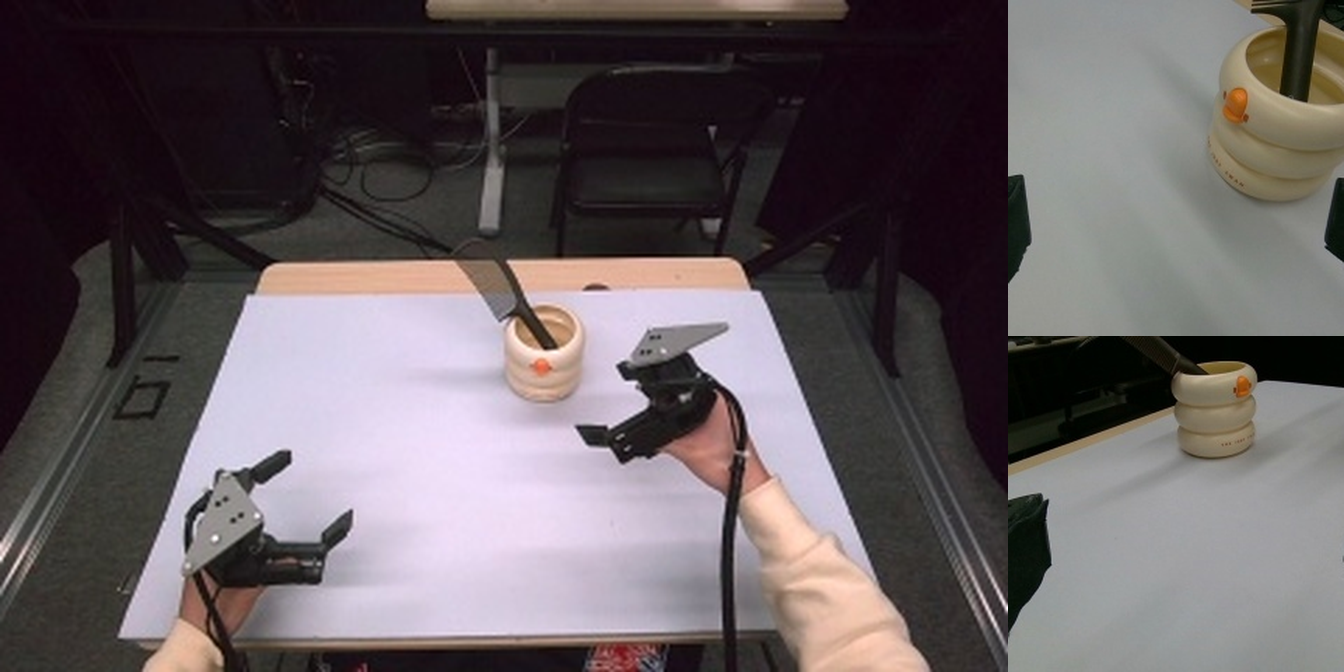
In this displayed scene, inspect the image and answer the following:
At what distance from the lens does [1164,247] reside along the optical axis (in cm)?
22.7

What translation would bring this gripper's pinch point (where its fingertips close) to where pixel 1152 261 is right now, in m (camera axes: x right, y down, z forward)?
(-0.016, 0.059, 0.108)

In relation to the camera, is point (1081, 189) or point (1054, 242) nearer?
point (1054, 242)

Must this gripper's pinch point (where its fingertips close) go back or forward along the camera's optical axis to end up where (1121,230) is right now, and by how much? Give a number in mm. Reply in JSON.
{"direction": "forward", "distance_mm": 120}

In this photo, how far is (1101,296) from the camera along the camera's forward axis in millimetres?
205

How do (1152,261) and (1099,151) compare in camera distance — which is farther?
(1099,151)

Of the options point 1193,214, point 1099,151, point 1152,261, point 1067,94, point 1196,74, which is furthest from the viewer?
point 1196,74

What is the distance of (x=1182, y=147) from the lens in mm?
281

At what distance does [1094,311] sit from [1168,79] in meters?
0.24

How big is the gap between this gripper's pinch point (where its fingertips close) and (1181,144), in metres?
0.17

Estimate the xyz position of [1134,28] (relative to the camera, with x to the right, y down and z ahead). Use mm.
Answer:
(-54, -179, 387)

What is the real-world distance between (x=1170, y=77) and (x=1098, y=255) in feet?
0.68

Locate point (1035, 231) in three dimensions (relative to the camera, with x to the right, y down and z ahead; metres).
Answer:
(-0.110, 0.050, 0.227)

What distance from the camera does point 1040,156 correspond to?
268 millimetres

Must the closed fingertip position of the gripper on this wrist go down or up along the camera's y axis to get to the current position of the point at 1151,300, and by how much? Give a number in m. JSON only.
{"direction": "down", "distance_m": 0.082}

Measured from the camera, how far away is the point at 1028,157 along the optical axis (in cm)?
26.7

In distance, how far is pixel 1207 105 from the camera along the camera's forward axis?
312mm

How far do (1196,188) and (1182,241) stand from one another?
4.8 cm

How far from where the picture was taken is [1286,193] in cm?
23.2

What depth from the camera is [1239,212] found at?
24.7 centimetres

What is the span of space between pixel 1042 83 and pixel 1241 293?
28.6 cm

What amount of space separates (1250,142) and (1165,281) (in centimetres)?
11.2

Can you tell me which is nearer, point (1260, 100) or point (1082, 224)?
point (1260, 100)

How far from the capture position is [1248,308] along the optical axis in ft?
0.68

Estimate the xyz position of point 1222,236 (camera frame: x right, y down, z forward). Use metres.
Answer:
(0.035, 0.051, 0.234)

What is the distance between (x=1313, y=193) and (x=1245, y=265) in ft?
0.28

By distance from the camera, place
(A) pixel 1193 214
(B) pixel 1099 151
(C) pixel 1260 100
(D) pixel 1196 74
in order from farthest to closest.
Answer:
(D) pixel 1196 74 → (B) pixel 1099 151 → (A) pixel 1193 214 → (C) pixel 1260 100
